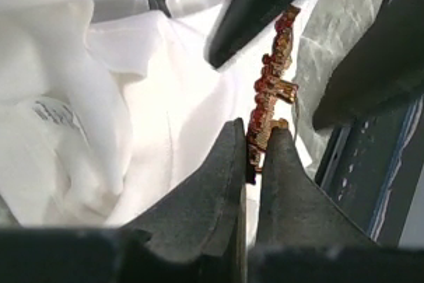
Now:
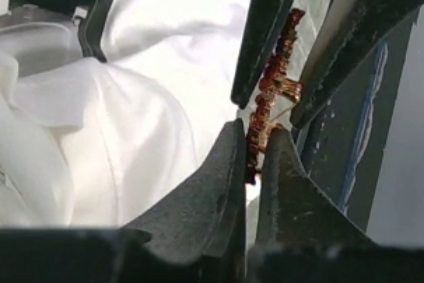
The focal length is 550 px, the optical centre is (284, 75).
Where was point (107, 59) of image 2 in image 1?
[171, 15]
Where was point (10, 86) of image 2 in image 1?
[84, 25]
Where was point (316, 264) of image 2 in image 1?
on the gripper
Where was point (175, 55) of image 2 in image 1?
hidden
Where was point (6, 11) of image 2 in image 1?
out of view
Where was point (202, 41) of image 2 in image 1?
hidden
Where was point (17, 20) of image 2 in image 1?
out of view
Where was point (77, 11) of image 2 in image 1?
out of view
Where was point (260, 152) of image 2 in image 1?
on the gripper
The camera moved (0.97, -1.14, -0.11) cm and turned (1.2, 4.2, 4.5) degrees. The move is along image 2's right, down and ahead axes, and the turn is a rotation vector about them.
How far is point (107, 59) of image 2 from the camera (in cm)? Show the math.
Match in image 1: (171, 15)
Lens distortion: small
With the camera's turn undone = (171, 15) rotated by (-1.2, -4.2, -4.5) degrees = (125, 36)
Disparity in y = 36 - 59 = -23 px
Pixels from centre = 36 - 75 = -39 px
Depth = (focal length * move down - pixels from centre * move ahead) / disparity = (550 * (-1.14) - (-39) * (-0.11)) / (-23) = (-627 - 4.29) / (-23) = -631.29 / (-23) = 27.4 cm
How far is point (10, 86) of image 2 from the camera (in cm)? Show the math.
Match in image 1: (84, 25)
Lens distortion: small
With the camera's turn undone = (84, 25) rotated by (-1.2, -4.2, -4.5) degrees = (34, 53)
Disparity in y = 53 - 86 = -33 px
Pixels from centre = 53 - 75 = -22 px
Depth = (focal length * move down - pixels from centre * move ahead) / disparity = (550 * (-1.14) - (-22) * (-0.11)) / (-33) = (-627 - 2.42) / (-33) = -629.42 / (-33) = 19.1 cm
